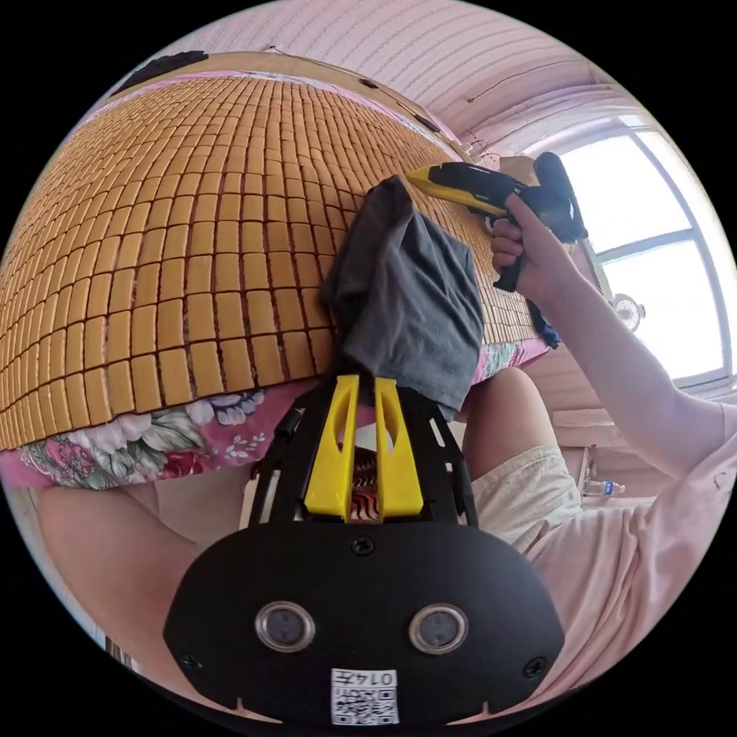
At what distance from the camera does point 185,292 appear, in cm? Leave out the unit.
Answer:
16.2
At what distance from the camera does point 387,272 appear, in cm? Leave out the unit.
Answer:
25.8
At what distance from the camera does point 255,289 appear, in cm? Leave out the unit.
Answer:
20.7
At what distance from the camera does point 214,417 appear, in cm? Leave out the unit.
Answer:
18.5
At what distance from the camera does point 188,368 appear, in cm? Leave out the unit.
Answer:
16.3
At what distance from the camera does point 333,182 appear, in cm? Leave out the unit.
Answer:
29.2
